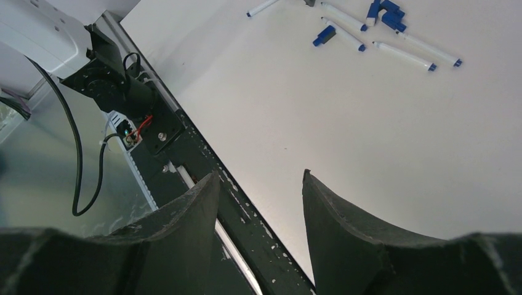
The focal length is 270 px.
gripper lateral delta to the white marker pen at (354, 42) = Right 12.8 centimeters.
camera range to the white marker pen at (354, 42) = 36.4 centimeters.
